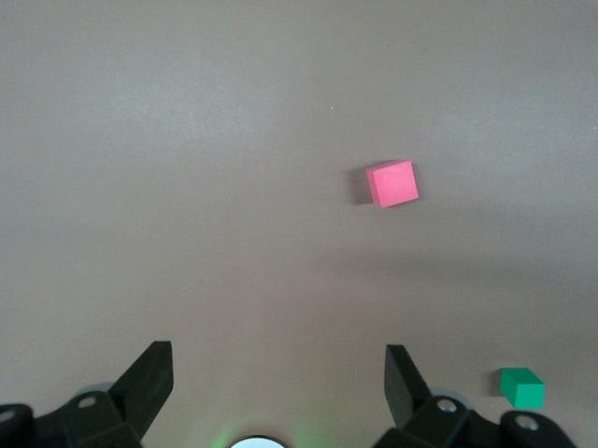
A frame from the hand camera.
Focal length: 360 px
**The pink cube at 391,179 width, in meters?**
0.069 meters

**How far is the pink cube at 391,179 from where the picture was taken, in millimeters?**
550 millimeters

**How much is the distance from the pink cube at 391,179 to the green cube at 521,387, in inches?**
17.4 inches

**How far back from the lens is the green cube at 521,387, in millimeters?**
632 millimeters

